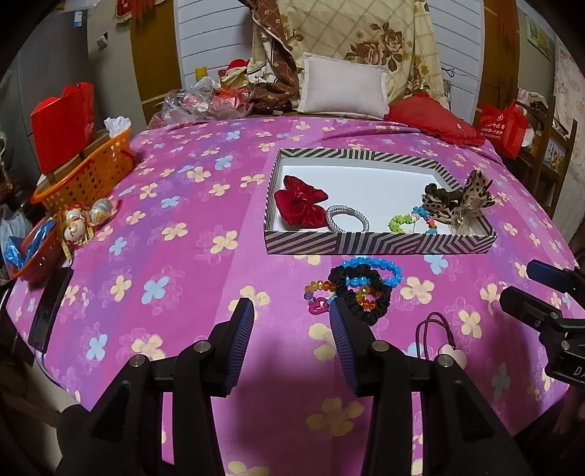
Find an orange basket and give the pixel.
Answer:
(91,171)

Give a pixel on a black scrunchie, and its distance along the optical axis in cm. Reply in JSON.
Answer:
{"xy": [360, 293], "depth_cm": 20.9}

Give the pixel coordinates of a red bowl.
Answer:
(29, 252)

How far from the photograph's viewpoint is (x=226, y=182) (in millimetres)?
380

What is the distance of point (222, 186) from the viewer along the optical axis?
0.372 metres

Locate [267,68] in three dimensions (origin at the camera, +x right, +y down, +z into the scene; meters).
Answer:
(-0.114, -0.810, 0.791)

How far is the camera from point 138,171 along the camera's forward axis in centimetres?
46.6

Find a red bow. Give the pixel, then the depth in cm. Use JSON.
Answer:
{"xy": [300, 203], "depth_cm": 29.3}

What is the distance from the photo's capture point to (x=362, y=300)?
8.07 inches

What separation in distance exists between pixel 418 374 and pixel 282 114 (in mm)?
995

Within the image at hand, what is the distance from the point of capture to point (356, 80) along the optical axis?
78.7 centimetres

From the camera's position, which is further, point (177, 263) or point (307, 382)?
point (177, 263)

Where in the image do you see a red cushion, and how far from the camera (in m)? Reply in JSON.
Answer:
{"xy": [435, 120], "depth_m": 0.616}

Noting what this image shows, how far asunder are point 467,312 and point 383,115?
2.940 ft

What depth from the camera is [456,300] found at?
20.4cm

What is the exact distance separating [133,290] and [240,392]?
183 mm

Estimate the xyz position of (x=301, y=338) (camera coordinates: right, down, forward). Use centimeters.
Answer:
(0.8, 8.4, 19.2)

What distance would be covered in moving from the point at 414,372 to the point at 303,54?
1219 mm

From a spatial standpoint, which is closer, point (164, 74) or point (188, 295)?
point (188, 295)

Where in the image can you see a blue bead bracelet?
[376, 264]

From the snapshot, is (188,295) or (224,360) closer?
(224,360)

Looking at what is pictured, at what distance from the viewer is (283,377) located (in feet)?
0.546

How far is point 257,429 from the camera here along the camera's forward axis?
134 mm
